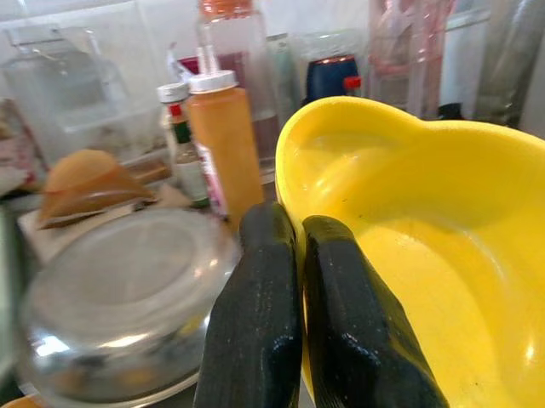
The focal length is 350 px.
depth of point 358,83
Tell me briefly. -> About 444 mm from the camera.
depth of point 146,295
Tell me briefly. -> About 223 mm from the camera.
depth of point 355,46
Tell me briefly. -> About 461 mm from the camera.
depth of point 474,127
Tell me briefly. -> About 128 mm from the camera.
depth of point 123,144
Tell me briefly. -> About 509 mm from the camera.
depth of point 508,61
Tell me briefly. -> About 426 mm from the camera.
